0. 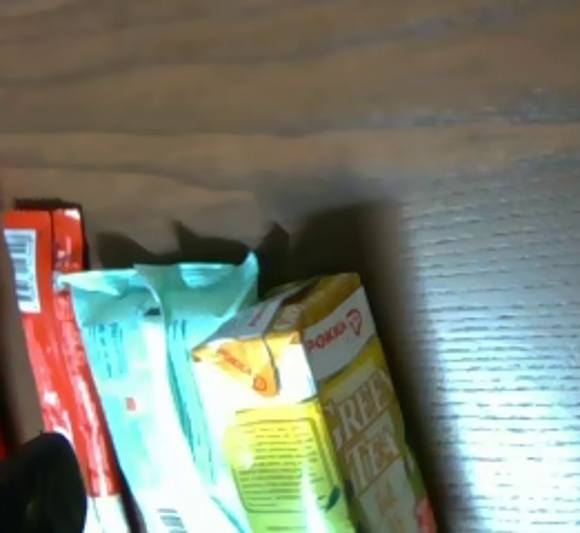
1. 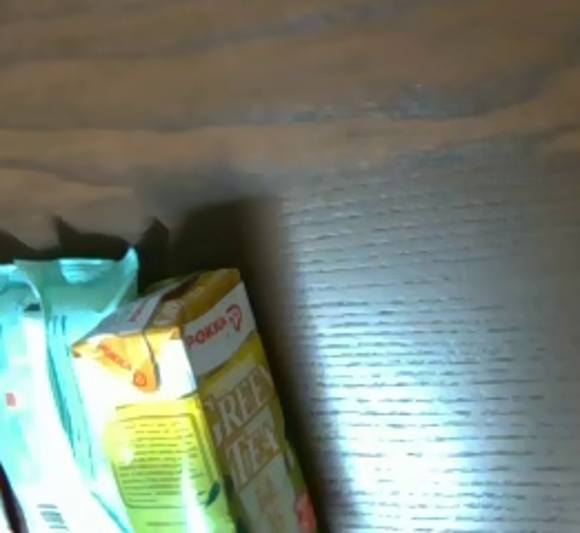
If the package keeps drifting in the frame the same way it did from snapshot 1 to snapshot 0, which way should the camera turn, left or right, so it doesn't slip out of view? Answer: right
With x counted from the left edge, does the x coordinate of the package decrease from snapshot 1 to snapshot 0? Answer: no
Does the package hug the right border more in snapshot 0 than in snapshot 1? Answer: yes
